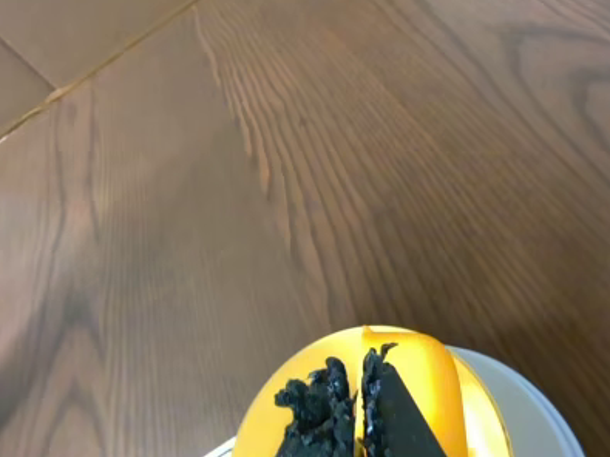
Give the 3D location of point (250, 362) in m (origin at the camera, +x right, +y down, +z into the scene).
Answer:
(-0.036, 0.092, 0.348)

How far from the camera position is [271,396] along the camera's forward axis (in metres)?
0.230

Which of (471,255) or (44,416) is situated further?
(44,416)

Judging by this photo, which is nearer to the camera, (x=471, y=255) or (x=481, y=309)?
(x=481, y=309)

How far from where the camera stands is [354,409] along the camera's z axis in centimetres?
8.0

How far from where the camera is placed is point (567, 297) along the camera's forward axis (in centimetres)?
26.5

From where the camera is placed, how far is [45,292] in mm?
526

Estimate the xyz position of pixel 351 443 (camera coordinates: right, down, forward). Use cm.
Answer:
(0.7, 3.0, 7.0)

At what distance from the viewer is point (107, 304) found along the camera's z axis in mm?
464

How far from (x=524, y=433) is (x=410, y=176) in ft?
0.691

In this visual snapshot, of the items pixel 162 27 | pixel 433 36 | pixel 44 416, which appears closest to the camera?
pixel 44 416

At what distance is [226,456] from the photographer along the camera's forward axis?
289mm

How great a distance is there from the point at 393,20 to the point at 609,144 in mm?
279

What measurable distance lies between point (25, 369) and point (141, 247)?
147 mm

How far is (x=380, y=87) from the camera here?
0.453m

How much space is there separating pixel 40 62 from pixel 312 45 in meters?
0.494

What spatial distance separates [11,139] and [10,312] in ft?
1.386

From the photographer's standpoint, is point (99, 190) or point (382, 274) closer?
point (382, 274)

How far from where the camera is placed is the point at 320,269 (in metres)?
0.364

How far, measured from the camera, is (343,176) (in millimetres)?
408

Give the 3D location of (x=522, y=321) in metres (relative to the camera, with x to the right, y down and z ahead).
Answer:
(0.121, 0.052, 0.270)

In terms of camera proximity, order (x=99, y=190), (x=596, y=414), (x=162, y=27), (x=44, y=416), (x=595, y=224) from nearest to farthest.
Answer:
(x=596, y=414) → (x=595, y=224) → (x=44, y=416) → (x=99, y=190) → (x=162, y=27)

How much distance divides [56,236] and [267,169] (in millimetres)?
279
